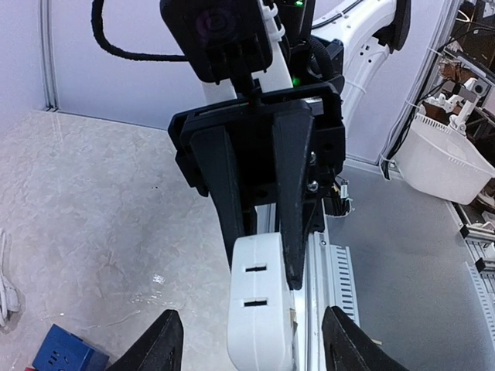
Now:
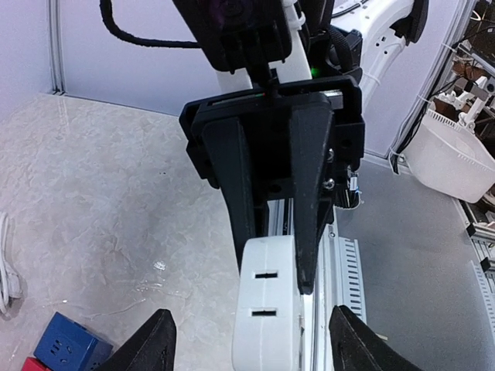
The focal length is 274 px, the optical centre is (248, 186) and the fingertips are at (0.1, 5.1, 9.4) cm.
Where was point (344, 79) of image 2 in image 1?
[323, 86]
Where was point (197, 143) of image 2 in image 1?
[186, 152]
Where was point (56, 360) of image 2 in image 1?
[54, 370]
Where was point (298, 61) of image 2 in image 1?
[280, 71]
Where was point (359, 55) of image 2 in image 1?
[341, 63]
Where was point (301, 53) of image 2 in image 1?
[282, 63]
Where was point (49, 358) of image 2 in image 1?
[47, 368]
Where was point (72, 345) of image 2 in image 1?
[69, 356]
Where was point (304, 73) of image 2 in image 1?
[285, 82]
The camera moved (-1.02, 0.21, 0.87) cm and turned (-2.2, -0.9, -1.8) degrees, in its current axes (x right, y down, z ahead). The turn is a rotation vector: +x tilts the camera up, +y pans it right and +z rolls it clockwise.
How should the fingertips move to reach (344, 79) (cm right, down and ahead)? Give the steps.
Same point in image 1: (323, 86)
Lens distortion: too large to triangulate
Depth: about 13.0 cm
Right of the camera: about 5.0 cm
Down from the camera: about -5.6 cm
Offset = (right, down, depth) - fingertips = (5.0, -5.6, 13.0) - (0.1, 5.1, 9.4) = (4.9, -10.7, 3.6) cm
If I closed now, would that point be between the fingertips? no
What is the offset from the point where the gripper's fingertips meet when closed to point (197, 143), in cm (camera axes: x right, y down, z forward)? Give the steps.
Same point in image 1: (186, 152)
Lens distortion: too large to triangulate
Depth: about 14.5 cm
Right of the camera = (x - centre x) * depth / focal length = (197 - 248) * 14.5 / 274 = -2.7 cm
Down from the camera = (y - centre y) * depth / focal length = (143 - 186) * 14.5 / 274 = -2.3 cm
Offset = (right, down, depth) - fingertips = (-2.7, -2.3, 14.5) - (0.1, 5.1, 9.4) = (-2.8, -7.4, 5.1) cm
If I closed now, would that point be between the fingertips? no
